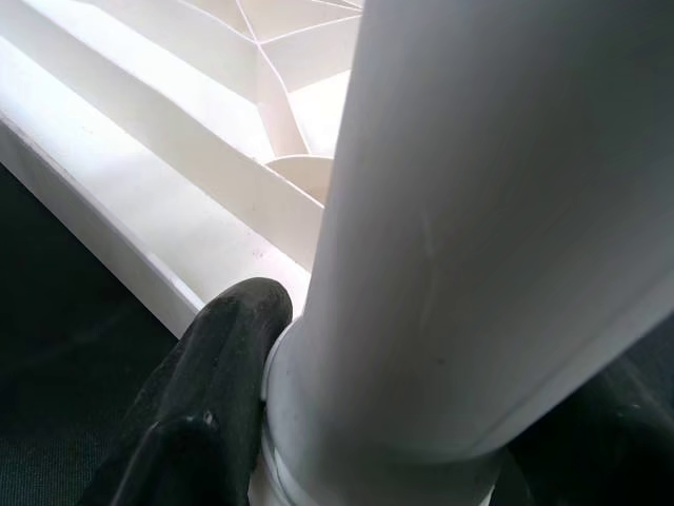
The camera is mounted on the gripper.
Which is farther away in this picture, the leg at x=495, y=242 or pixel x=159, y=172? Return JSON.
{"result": "pixel x=159, y=172"}
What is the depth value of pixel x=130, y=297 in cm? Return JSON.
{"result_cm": 16.0}
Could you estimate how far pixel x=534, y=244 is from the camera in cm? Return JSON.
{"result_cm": 4.8}
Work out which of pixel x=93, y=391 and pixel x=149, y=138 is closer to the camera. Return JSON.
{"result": "pixel x=93, y=391"}
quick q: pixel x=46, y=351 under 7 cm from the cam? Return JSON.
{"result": false}
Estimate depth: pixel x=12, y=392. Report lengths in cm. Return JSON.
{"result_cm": 13.2}
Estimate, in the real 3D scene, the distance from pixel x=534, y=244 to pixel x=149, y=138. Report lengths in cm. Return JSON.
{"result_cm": 19.5}
